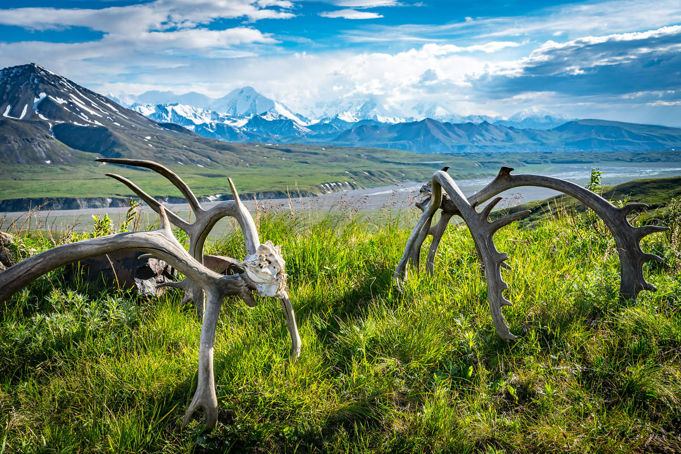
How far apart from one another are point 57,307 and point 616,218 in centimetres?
673

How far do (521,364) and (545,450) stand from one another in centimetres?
97

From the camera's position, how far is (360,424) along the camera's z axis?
3.38 meters

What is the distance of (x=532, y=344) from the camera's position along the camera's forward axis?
407 cm

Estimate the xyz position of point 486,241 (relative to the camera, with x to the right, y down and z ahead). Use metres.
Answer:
(1.48, 0.15, 3.97)

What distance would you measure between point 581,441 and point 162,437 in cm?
336

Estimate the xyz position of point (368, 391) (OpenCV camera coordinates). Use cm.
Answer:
(25, 152, 360)

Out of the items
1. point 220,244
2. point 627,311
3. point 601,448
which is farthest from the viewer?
point 220,244

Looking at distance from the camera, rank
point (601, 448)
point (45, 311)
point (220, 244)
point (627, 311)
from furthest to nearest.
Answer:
point (220, 244), point (45, 311), point (627, 311), point (601, 448)

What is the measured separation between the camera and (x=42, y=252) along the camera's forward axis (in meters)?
2.39

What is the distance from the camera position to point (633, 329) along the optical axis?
4.14m

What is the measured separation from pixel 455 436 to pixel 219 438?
1.92 m

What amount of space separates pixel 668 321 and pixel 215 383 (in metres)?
4.63

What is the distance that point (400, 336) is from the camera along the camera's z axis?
4.14 metres

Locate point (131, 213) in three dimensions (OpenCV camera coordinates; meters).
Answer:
(-3.95, -0.26, 7.38)

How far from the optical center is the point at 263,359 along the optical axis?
146 inches

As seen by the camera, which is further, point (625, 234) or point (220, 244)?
point (220, 244)

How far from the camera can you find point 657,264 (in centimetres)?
593

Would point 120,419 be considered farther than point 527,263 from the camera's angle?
No

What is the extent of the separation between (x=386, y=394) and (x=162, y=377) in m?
2.08

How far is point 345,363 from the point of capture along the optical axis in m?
3.97

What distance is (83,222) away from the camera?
835 cm

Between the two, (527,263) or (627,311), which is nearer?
(627,311)
